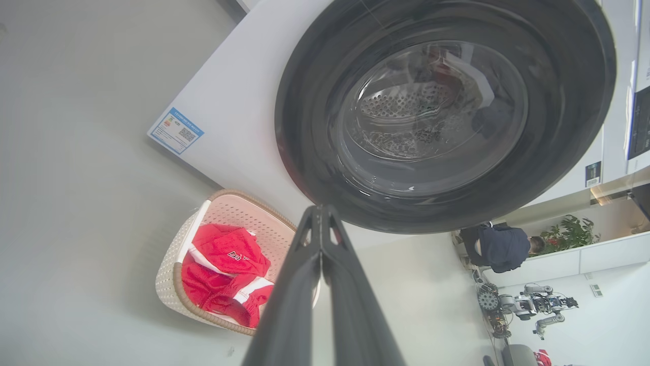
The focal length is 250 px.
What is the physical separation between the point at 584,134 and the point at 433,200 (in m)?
0.239

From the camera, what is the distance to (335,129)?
43.1 centimetres

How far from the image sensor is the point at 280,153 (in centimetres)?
45.3

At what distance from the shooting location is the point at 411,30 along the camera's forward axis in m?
0.299

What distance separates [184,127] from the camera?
486 mm

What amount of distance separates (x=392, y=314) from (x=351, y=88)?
1090mm

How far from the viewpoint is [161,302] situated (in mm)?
459

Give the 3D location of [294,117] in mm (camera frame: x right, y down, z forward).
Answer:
(-48, -121, 392)

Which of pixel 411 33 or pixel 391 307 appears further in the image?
pixel 391 307

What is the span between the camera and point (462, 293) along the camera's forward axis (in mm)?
2323

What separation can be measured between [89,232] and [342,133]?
1.546 ft

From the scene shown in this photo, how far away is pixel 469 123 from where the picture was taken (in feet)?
1.382

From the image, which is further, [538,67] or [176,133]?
[176,133]

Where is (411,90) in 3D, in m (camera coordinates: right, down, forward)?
(0.137, -0.166, 0.392)

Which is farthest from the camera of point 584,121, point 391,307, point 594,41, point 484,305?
point 484,305

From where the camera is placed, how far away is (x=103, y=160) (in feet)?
1.511

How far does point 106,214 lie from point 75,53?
348 millimetres

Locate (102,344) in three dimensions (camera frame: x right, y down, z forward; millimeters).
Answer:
(-352, 238, 374)

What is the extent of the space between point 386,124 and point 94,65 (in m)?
0.619

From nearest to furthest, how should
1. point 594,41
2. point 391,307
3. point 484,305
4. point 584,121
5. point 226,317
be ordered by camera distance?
point 594,41, point 584,121, point 226,317, point 391,307, point 484,305

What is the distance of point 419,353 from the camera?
1.230 metres

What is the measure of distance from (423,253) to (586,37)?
5.602 feet

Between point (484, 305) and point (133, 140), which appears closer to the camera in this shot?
point (133, 140)
